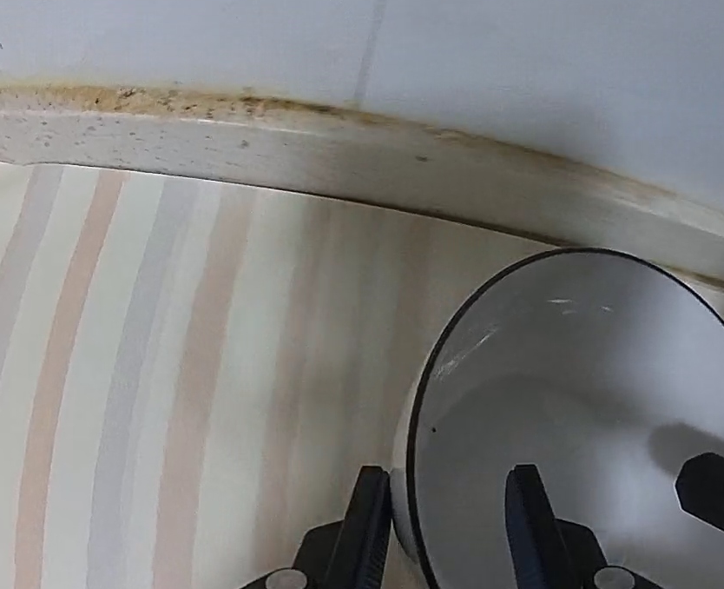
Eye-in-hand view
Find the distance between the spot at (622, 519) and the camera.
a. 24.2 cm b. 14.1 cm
b
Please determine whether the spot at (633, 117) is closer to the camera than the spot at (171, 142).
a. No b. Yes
b
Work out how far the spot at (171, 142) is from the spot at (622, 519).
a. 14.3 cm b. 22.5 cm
b
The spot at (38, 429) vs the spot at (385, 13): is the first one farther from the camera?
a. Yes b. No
a
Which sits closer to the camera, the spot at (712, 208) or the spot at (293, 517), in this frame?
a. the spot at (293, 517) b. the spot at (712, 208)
a
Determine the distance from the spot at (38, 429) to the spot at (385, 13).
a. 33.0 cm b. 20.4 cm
b
